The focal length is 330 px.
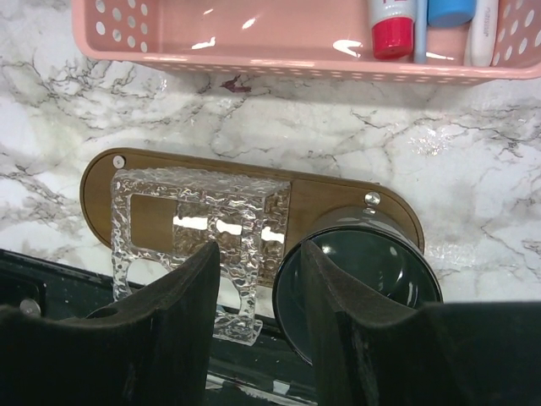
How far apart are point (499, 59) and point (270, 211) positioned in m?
0.191

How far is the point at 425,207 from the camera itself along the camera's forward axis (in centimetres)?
26.9

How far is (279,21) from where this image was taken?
26.8cm

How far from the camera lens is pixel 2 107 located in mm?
353

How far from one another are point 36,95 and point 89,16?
167mm

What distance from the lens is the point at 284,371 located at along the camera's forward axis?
1.077 feet

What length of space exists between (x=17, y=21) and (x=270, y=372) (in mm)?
436

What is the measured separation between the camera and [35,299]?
0.381 metres

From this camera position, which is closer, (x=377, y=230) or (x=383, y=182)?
(x=377, y=230)

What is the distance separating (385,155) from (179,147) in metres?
0.185

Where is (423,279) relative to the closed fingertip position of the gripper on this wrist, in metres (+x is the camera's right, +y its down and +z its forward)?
(0.085, 0.020, 0.024)

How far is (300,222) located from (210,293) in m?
0.151

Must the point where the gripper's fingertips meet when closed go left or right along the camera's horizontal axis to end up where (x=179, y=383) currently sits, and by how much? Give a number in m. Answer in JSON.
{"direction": "left", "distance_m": 0.018}

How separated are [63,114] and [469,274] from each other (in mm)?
410

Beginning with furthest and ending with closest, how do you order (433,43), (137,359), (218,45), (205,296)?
(218,45), (433,43), (205,296), (137,359)

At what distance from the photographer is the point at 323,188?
0.848 ft

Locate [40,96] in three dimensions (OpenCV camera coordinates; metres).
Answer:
(-0.240, -0.113, 0.339)

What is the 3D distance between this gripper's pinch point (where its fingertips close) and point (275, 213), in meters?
0.121

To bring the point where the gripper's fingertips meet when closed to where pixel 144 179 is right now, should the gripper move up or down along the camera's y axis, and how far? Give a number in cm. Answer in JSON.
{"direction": "up", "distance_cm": 3.5}

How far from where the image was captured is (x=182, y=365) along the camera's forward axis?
0.287 ft

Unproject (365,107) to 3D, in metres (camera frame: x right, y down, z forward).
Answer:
(0.075, -0.079, 0.267)

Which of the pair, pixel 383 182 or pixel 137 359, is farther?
pixel 383 182

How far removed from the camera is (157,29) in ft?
0.953

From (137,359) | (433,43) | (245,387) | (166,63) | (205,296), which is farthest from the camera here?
(245,387)

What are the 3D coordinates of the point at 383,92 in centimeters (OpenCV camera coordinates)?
(8.7, -8.9, 26.1)

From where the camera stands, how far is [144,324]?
0.209 ft

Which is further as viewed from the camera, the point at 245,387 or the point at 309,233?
the point at 245,387
